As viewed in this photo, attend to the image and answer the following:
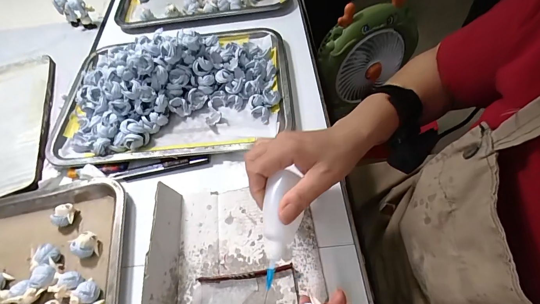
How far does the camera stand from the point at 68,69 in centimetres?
57.9

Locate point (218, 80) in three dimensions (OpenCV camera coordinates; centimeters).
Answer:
(-7.6, -10.6, 44.6)

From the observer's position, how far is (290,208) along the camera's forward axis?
0.864ft

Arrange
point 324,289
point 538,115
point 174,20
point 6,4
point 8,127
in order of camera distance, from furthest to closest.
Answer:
point 6,4
point 174,20
point 8,127
point 324,289
point 538,115

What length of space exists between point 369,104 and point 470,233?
6.72 inches

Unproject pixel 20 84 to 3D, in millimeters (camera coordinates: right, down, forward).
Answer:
(-411, -111, 501)

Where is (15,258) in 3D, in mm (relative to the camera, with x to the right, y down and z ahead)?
(-294, 123, 351)

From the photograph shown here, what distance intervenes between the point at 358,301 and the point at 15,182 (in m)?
0.451

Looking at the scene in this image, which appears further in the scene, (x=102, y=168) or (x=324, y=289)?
(x=102, y=168)

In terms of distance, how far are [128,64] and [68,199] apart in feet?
0.632

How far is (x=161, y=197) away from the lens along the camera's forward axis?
1.130 feet

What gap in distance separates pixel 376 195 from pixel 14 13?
81.3cm

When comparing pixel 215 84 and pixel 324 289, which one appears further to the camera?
pixel 215 84

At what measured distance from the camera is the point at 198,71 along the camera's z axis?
436 mm

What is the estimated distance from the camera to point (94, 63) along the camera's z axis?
517 millimetres

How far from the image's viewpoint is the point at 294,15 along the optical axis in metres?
0.523

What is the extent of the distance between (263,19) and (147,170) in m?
0.326

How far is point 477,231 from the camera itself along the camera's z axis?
8.08 inches

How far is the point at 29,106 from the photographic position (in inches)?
18.51

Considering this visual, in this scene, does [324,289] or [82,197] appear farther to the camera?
[82,197]

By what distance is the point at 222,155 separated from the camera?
0.404m

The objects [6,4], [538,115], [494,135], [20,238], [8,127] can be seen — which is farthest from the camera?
[6,4]

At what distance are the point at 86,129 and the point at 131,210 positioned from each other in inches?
5.71
